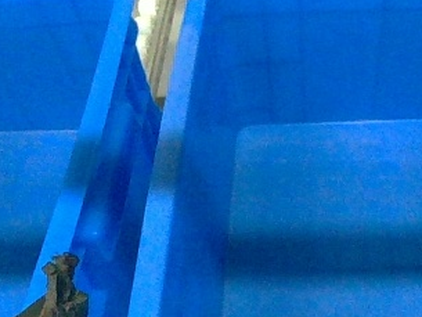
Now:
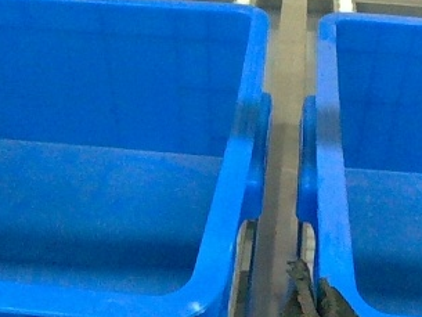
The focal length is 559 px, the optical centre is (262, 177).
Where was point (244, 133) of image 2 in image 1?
[79, 176]
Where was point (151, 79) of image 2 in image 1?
[38, 67]
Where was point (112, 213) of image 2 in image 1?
[28, 208]
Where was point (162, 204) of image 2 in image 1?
hidden
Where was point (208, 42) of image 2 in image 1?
[81, 25]
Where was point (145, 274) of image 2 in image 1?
hidden
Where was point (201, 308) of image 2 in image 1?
out of view
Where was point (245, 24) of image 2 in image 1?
[113, 4]
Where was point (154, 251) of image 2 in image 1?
hidden
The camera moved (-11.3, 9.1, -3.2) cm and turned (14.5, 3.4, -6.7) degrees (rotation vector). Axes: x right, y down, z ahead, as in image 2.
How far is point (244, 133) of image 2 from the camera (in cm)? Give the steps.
In image 1: (79, 176)
Lens distortion: small
Without the rotation = (79, 176) rotated by (-14.5, -3.4, 6.7) degrees = (29, 297)
Shift in x = 29 - 244 = -215 px
Pixels from centre = 29 - 262 = -233 px
Depth = (focal length * move right - pixels from centre * move ahead) / shift = (559 * (-11.3) - (-233) * (-3.2)) / (-215) = (-6316.7 - 745.6) / (-215) = -7062.3 / (-215) = 32.8 cm
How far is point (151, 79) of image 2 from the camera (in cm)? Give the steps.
In image 1: (38, 67)
Lens distortion: small
Without the rotation = (38, 67) rotated by (-14.5, -3.4, 6.7) degrees = (11, 181)
Shift in x = 11 - 151 = -140 px
Pixels from centre = 11 - 262 = -251 px
Depth = (focal length * move right - pixels from centre * move ahead) / shift = (559 * (-11.3) - (-251) * (-3.2)) / (-140) = (-6316.7 - 803.2) / (-140) = -7119.9 / (-140) = 50.9 cm
